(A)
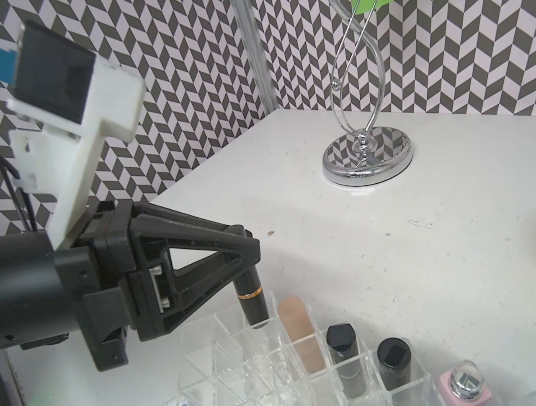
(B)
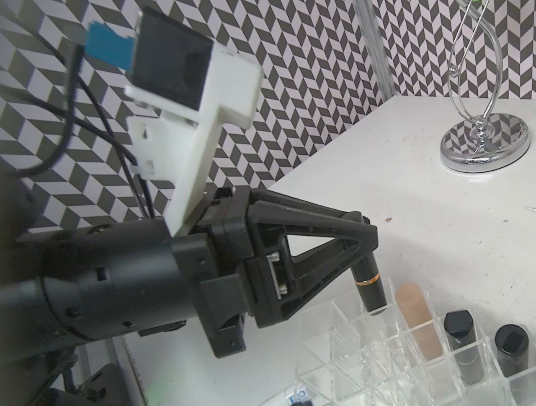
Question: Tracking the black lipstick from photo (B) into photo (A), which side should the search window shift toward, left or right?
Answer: left

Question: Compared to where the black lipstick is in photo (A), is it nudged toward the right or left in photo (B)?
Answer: right

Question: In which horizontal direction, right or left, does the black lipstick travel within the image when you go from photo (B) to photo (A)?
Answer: left

